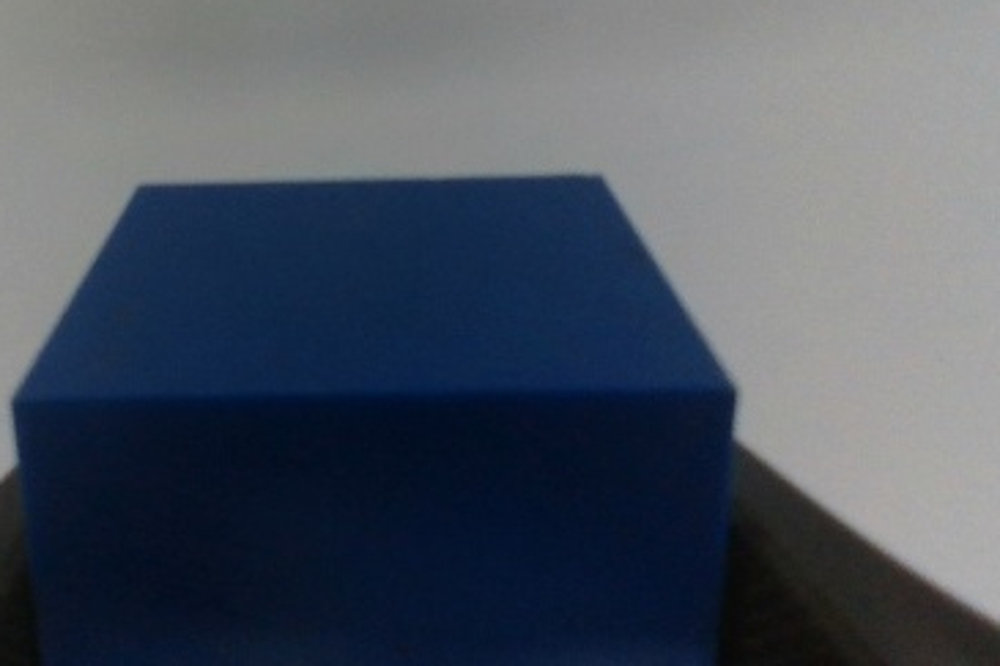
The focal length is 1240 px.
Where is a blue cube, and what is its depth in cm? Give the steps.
Pixel: (379, 393)
Endpoints: (21, 450), (730, 439)
Size in the image = sqrt((730 - 21)^2 + (450 - 439)^2) = 709 px
Actual size ≈ 5.1 cm
Depth = focal length * actual size / size in the image = 1240 * 5.1 / 709 = 8.9 cm
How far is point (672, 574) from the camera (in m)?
0.092
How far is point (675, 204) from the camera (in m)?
0.203
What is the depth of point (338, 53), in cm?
20.1
